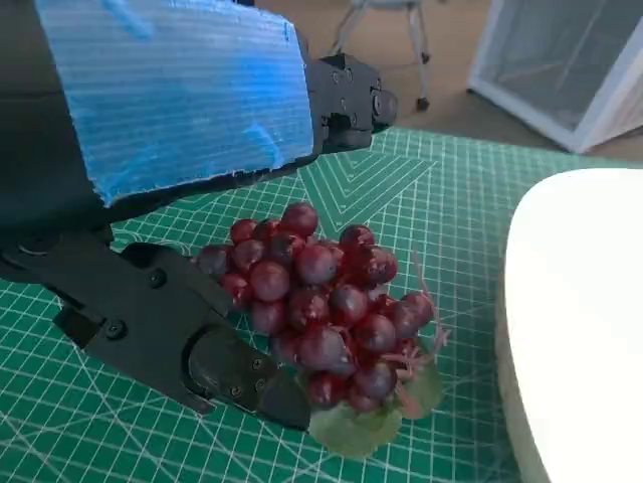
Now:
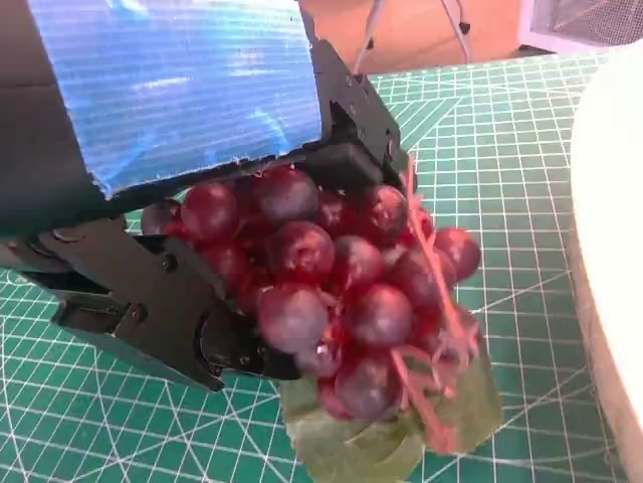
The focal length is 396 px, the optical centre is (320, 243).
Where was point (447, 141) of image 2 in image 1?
[422, 195]
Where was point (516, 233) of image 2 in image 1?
[461, 274]
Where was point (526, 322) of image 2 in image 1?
[461, 332]
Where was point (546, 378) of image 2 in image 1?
[467, 368]
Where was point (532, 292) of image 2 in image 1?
[467, 314]
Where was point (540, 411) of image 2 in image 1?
[462, 386]
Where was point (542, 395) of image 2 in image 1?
[464, 377]
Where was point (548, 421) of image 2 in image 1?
[466, 393]
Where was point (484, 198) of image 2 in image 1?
[443, 245]
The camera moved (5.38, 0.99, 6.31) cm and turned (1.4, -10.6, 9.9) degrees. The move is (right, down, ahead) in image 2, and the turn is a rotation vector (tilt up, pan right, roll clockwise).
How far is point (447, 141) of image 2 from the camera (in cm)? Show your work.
In image 1: (422, 195)
Lens distortion: small
Without the rotation = (422, 195) rotated by (-1.4, 10.6, -9.9) degrees = (494, 177)
Parallax in x = 494 - 447 = 47 px
Pixels from centre = 494 - 320 = 174 px
Depth = (focal length * move right - pixels from centre * move ahead) / parallax = (396 * 5.38 - 174 * 6.31) / 47 = (2130.48 - 1097.94) / 47 = 1032.54 / 47 = 22.0 cm
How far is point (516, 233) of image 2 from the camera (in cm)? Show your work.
In image 1: (461, 274)
Lens distortion: small
Without the rotation = (461, 274) rotated by (-1.4, 10.6, -9.9) degrees = (555, 253)
Parallax in x = 555 - 516 = 39 px
Pixels from centre = 555 - 320 = 235 px
Depth = (focal length * move right - pixels from centre * move ahead) / parallax = (396 * 5.38 - 235 * 6.31) / 39 = (2130.48 - 1482.85) / 39 = 647.63 / 39 = 16.6 cm
